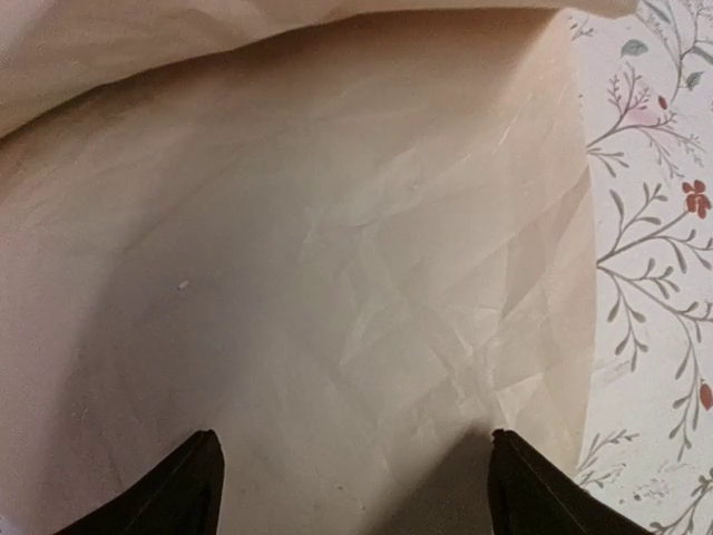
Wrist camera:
Query: how far between the spot at pixel (566, 307) and the paper located at (335, 280)
Reply in plain English.
Result: Measured in 3D, the distance from the spot at pixel (566, 307) to the paper located at (335, 280) is 2.8 inches.
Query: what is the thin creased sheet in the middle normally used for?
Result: it looks like paper, which is normally used for wrapping or covering things.
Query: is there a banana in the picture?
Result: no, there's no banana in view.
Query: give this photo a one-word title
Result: creases
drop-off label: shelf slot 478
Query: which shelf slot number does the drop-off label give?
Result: the label says shelf slot 478.
